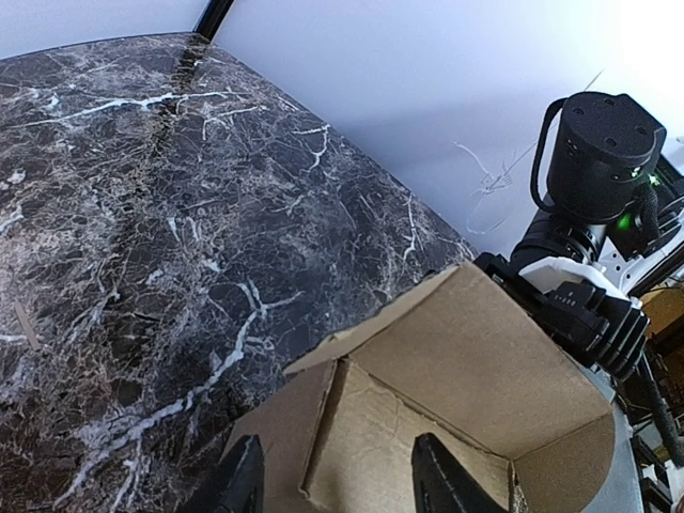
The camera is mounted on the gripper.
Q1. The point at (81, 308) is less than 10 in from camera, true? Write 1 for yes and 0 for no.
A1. 1

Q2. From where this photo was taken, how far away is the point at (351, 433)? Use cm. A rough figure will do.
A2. Roughly 11 cm.

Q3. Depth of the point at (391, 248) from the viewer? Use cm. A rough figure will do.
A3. Roughly 43 cm.

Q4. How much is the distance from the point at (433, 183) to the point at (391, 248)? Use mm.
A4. Roughly 264 mm.

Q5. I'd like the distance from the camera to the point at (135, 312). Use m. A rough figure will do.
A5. Roughly 0.20 m.

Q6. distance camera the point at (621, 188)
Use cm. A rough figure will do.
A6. Roughly 15 cm.

